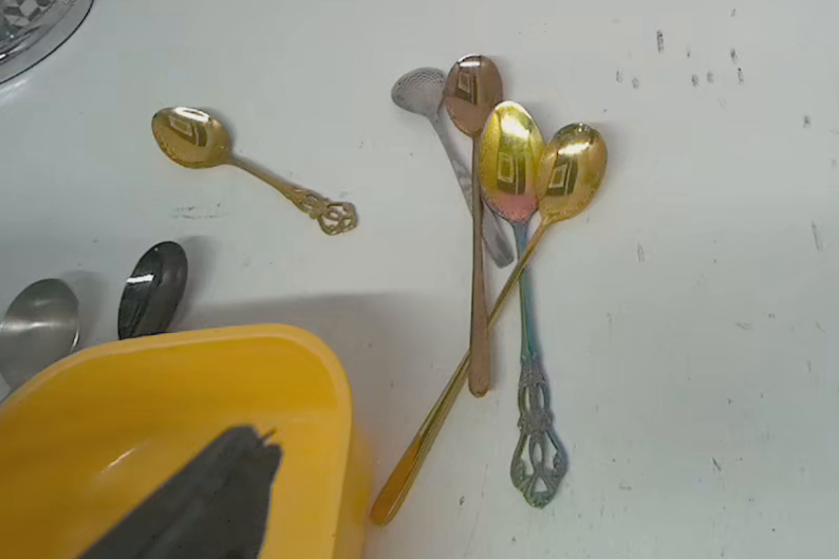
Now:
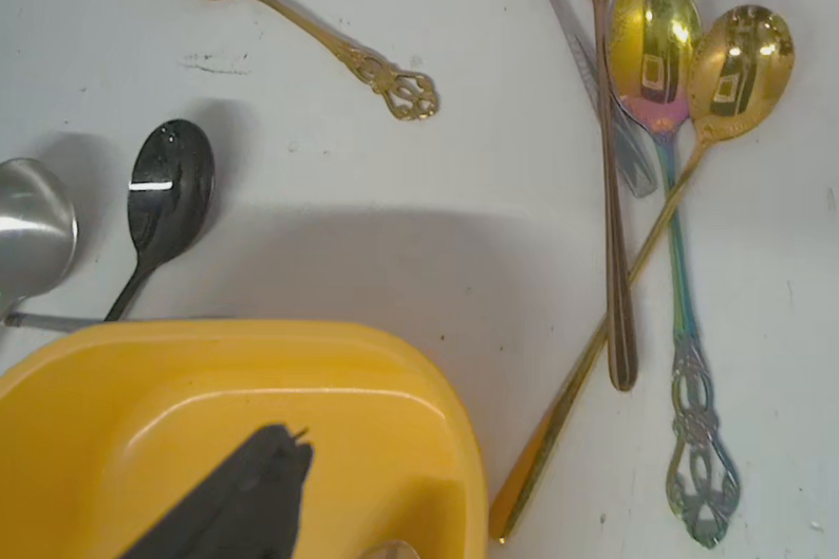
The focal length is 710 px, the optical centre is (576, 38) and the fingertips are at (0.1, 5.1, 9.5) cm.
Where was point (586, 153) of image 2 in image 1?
[461, 241]
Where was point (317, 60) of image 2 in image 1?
[271, 201]
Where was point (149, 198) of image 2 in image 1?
[141, 289]
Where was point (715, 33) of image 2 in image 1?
[552, 143]
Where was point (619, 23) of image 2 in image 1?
[484, 142]
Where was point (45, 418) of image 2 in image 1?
[45, 430]
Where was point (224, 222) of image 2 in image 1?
[188, 317]
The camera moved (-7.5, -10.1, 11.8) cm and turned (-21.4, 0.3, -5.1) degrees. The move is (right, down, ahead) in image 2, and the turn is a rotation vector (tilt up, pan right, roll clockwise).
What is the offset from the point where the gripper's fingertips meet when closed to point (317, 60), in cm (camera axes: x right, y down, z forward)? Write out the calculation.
Match in image 1: (271, 201)
Lens distortion: small, but non-square pixels can throw off triangulation
Depth ~ 33.2 cm
Right of the camera = (x - centre x) * depth / focal length = (317 - 576) * 33.2 / 710 = -12.1 cm
Down from the camera = (y - centre y) * depth / focal length = (60 - 38) * 33.2 / 710 = 1.0 cm
From the fingertips = (right, down, depth) - fingertips = (-12.1, 1.0, 33.2) - (0.1, 5.1, 9.5) = (-12.2, -4.1, 23.7) cm
If I closed now, would that point be between the fingertips? no
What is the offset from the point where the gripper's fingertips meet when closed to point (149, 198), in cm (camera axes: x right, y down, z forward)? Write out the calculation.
Match in image 1: (141, 289)
Lens distortion: small
With the camera's turn undone = (141, 289) rotated by (21.4, -0.3, 5.1) degrees = (149, -23)
Shift in y = -23 - 198 = -221 px
Pixels from centre = -23 - 38 = -61 px
Depth = (focal length * move down - pixels from centre * move ahead) / shift = (710 * (-10.1) - (-61) * 11.8) / (-221) = (-7171 - (-719.8)) / (-221) = -6451.2 / (-221) = 29.2 cm
Right of the camera ~ -17.8 cm
Down from the camera ~ 6.2 cm
From the fingertips = (right, down, depth) - fingertips = (-17.8, 6.2, 29.2) - (0.1, 5.1, 9.5) = (-17.9, 1.1, 19.7) cm
If I closed now, would that point be between the fingertips? no
